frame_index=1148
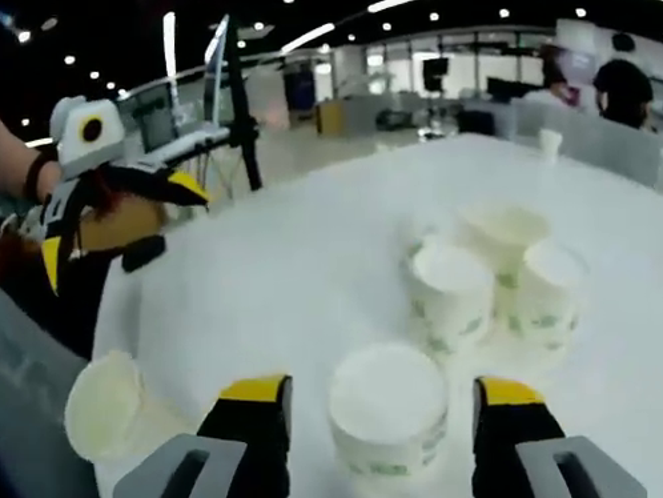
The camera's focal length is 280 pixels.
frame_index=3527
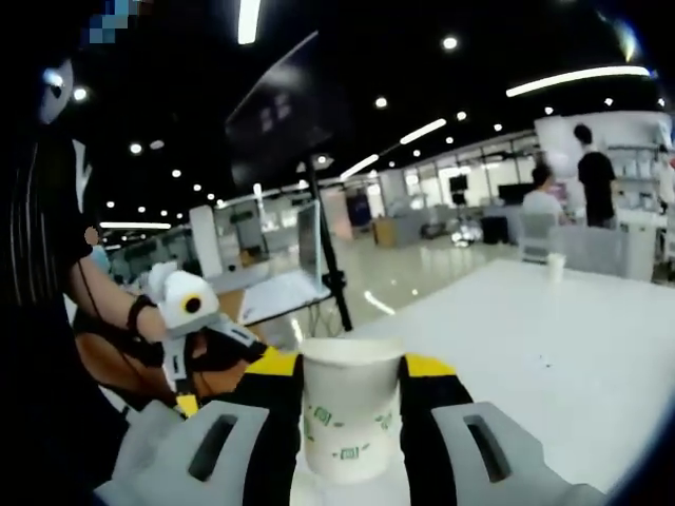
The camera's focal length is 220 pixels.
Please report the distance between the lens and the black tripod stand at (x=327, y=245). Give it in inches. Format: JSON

{"answer_in": 29.5}

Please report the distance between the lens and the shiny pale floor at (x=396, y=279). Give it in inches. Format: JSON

{"answer_in": 134.4}

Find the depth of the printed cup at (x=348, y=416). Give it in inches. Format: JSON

{"answer_in": 3.4}

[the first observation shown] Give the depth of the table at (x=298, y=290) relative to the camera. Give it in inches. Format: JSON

{"answer_in": 11.7}

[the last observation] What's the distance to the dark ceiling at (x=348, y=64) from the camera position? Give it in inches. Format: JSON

{"answer_in": 76.4}

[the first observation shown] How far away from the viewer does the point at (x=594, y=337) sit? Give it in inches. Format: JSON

{"answer_in": 6.3}

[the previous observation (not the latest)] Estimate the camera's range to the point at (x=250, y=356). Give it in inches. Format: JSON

{"answer_in": 9.1}

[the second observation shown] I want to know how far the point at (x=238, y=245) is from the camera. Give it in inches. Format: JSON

{"answer_in": 214.0}

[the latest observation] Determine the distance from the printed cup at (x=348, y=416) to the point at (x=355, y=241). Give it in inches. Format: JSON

{"answer_in": 222.7}

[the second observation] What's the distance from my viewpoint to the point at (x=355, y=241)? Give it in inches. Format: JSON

{"answer_in": 225.2}

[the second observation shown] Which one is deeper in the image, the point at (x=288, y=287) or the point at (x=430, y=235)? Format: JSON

{"answer": "point at (x=430, y=235)"}

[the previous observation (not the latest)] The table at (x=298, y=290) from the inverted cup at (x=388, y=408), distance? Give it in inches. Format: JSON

{"answer_in": 8.2}

